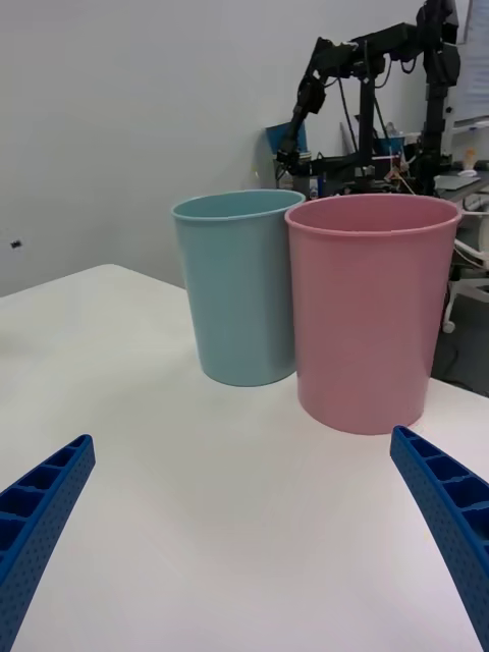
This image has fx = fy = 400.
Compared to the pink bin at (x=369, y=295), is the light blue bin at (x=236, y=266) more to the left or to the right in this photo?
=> left
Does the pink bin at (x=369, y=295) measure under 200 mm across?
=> yes
